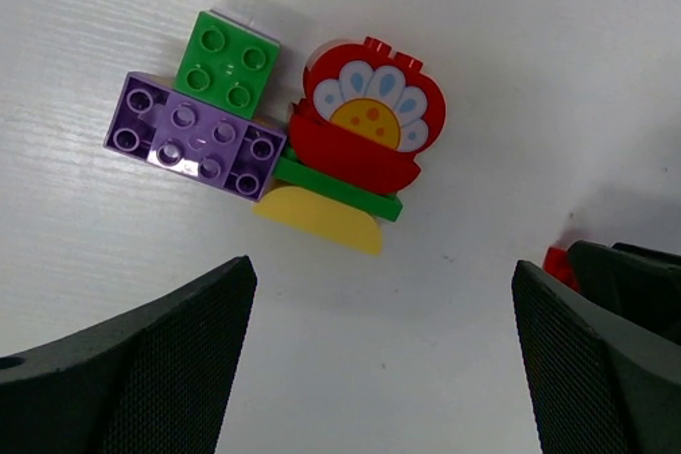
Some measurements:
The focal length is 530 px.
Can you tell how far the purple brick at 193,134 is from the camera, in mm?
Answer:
208 mm
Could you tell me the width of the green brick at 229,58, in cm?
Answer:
3.2 cm
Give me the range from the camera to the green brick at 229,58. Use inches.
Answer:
7.9 in
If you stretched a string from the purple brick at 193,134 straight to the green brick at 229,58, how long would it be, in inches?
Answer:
1.3 in
